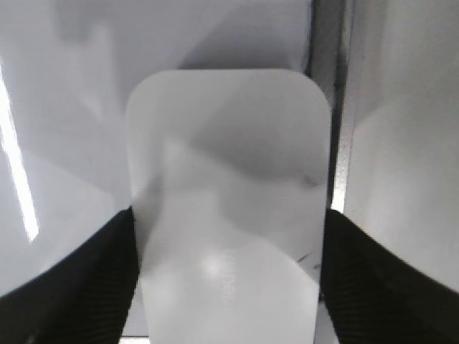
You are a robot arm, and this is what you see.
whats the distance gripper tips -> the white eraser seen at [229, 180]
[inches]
1.0
